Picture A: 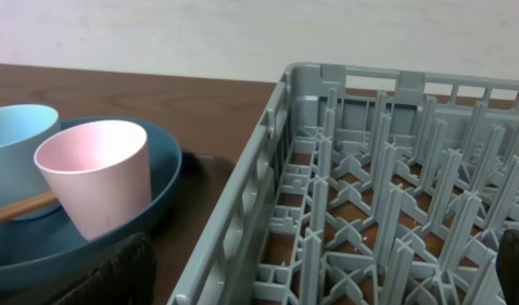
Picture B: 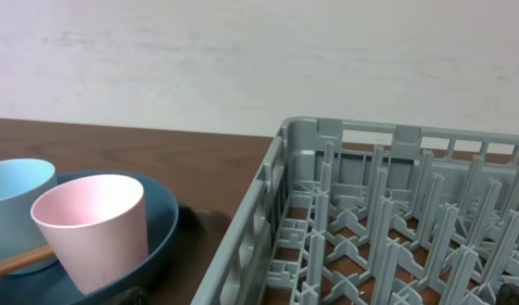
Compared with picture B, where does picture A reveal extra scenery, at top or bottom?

bottom

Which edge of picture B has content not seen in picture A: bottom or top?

top

